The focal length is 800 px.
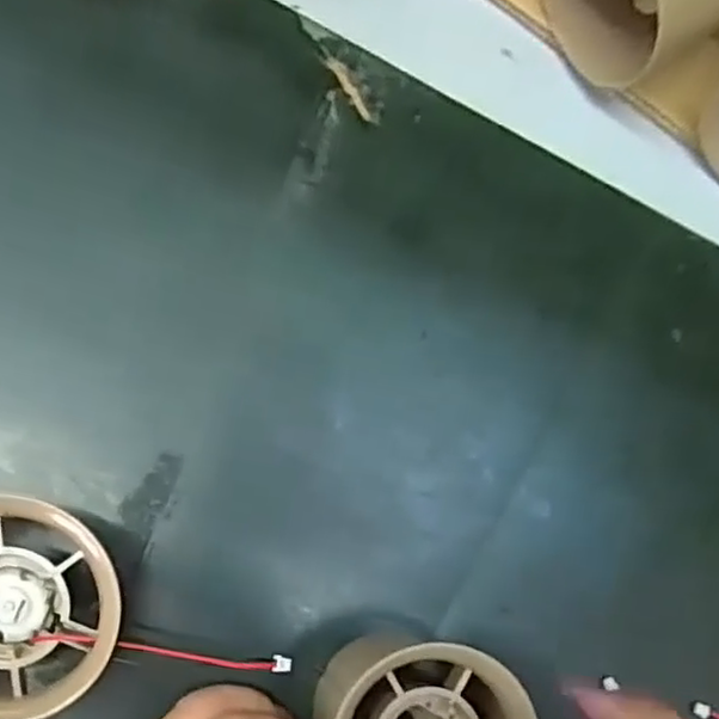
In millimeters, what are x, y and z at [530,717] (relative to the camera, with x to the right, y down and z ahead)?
(45, 95, 200)

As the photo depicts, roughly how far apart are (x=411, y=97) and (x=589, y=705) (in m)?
0.198

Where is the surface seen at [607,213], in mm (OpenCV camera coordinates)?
(81, -44, 289)

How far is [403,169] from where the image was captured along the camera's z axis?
0.282 metres

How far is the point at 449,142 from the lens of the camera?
28.7cm

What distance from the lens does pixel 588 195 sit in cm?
29.0

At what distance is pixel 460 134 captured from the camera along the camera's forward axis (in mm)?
288

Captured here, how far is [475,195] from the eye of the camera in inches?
11.27

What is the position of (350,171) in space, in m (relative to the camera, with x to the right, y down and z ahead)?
(-0.004, -0.057, 0.275)

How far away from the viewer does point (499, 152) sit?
0.953ft

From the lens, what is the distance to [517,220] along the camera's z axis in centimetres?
28.7

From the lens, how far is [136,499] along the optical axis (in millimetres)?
239

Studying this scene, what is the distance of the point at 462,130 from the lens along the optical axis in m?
0.289
